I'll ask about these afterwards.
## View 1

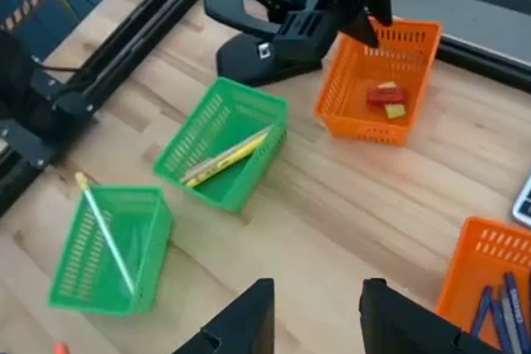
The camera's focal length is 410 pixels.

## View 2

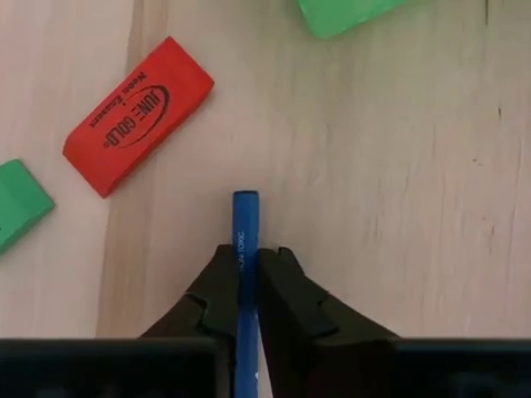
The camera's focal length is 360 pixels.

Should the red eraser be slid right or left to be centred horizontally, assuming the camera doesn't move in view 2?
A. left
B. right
B

